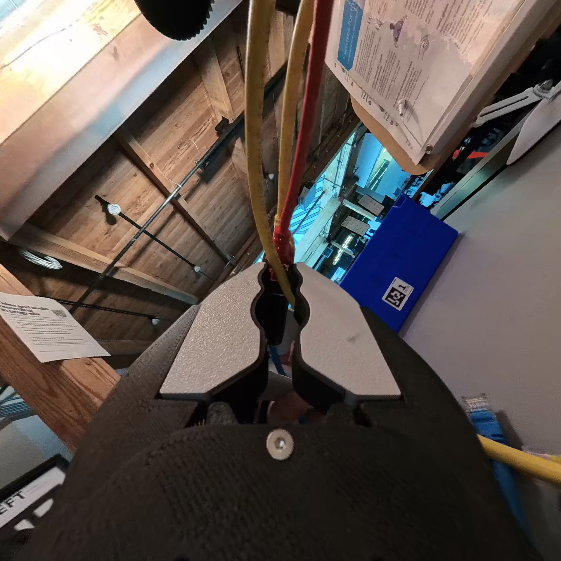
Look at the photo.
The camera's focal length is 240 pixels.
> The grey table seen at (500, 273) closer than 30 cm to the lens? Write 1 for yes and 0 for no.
1
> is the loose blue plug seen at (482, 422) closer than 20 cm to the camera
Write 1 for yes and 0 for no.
1
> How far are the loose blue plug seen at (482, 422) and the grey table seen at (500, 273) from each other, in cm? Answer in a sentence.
The loose blue plug seen at (482, 422) and the grey table seen at (500, 273) sit about 14.1 cm from each other.
